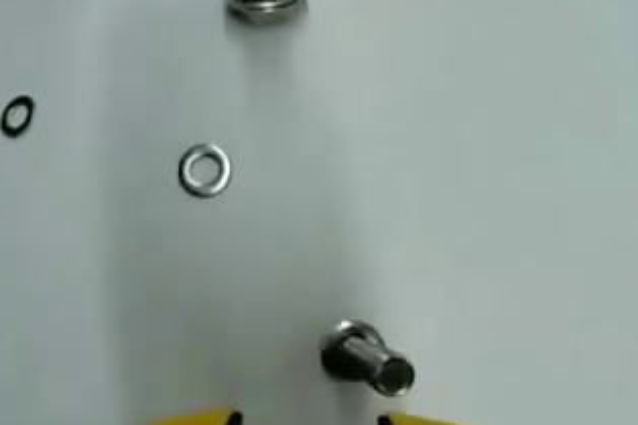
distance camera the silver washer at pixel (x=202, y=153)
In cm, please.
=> 14.9 centimetres.
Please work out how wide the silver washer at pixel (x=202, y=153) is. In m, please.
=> 0.019 metres.
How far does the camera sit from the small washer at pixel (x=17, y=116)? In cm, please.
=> 15.1 centimetres.
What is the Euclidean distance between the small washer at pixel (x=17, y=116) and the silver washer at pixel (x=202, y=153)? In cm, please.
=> 8.6 centimetres.
